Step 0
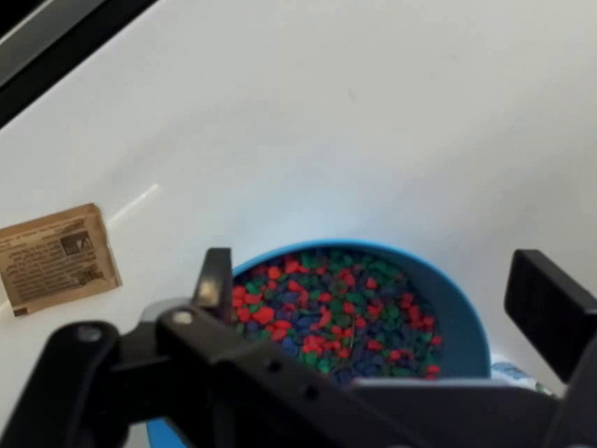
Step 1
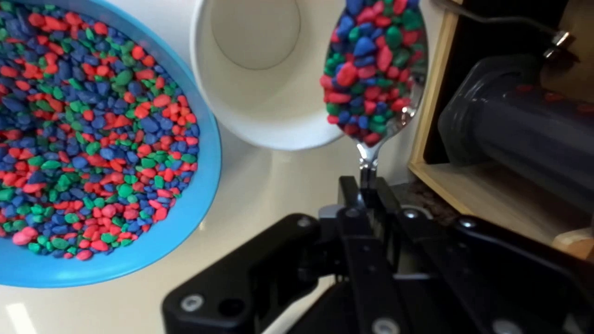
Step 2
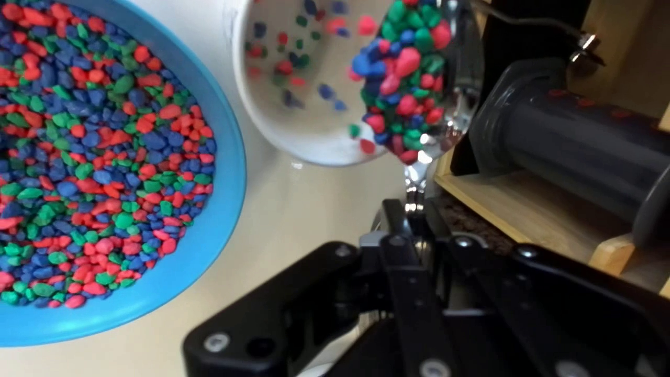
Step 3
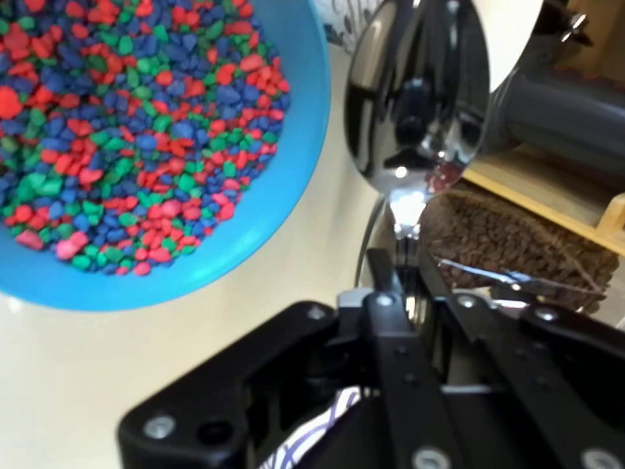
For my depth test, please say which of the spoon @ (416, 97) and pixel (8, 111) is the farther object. pixel (8, 111)
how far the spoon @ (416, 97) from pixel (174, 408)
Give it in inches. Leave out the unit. 4.2
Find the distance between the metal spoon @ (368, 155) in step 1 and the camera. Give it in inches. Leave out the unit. 6.2
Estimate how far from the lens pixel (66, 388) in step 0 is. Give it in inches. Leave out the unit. 3.5
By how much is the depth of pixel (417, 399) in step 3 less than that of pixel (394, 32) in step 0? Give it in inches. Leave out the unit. 8.1
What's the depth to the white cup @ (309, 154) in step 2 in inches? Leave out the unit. 6.0
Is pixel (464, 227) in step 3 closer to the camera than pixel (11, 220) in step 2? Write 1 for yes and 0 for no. 0
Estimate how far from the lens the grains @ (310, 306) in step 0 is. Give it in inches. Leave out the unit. 10.7
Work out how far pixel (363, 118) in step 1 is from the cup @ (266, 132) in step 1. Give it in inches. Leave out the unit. 1.7
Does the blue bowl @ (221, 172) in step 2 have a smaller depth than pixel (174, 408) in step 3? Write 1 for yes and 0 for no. 0
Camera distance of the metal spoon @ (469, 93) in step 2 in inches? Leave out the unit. 5.8
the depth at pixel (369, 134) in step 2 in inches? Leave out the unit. 6.4
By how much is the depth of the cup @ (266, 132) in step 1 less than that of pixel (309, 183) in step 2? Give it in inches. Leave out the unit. 5.6
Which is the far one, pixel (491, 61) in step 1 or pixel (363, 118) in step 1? pixel (491, 61) in step 1
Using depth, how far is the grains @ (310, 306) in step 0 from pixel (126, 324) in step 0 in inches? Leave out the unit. 4.5
